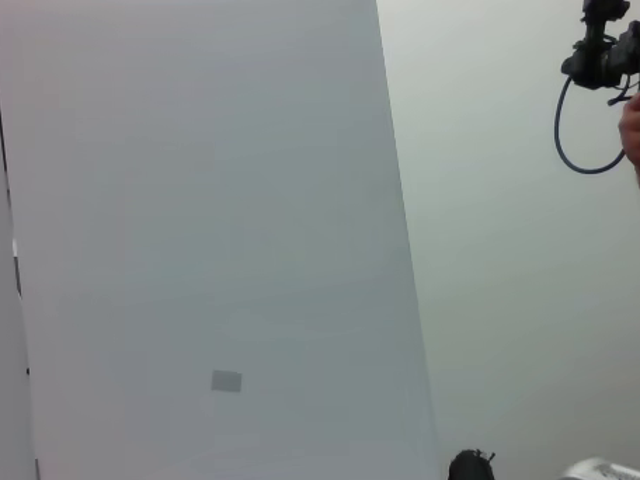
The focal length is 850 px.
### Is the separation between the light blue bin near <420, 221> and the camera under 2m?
This photo doesn't show any light blue bin.

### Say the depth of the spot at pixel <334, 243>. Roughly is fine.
It's about 0.85m away.

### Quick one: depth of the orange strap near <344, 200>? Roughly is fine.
I can't answer that: there isn't an orange strap in the photo.

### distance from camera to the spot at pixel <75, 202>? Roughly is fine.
0.86m, roughly.

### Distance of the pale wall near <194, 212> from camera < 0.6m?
no

